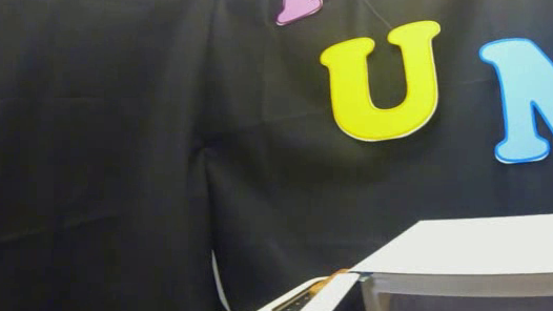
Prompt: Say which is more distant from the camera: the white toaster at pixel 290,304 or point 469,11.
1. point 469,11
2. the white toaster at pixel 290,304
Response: 1.

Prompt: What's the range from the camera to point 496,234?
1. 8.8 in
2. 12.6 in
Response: 2.

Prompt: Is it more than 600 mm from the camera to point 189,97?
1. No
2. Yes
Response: 2.

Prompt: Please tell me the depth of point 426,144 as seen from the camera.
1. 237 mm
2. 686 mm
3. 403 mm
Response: 2.

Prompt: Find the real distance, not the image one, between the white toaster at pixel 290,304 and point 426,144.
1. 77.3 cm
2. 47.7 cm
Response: 2.

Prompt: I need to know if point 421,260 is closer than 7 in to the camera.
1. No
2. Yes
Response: 1.

